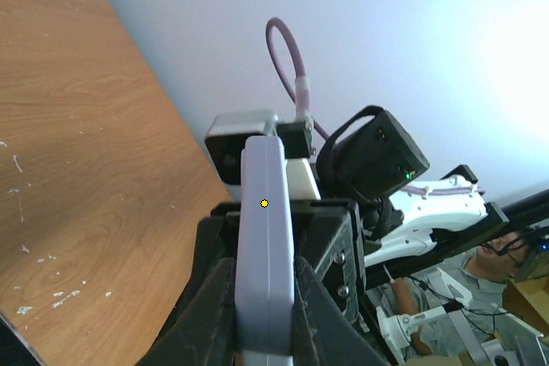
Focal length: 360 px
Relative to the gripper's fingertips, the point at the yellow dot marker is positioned 0cm to the right, 2cm up and 0cm forward.
